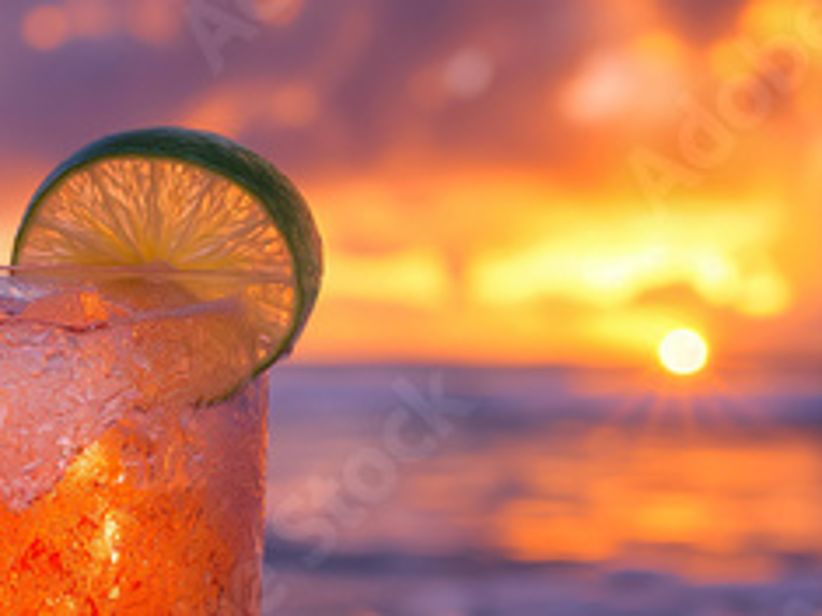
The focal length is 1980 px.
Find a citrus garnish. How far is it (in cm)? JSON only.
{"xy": [187, 246], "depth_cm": 34.9}
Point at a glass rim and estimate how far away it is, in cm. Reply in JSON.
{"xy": [8, 271], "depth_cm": 32.2}
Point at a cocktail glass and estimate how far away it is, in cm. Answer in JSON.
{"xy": [22, 554], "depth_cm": 32.4}
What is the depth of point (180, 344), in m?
0.332
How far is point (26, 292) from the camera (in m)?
0.324
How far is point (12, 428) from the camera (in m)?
0.326
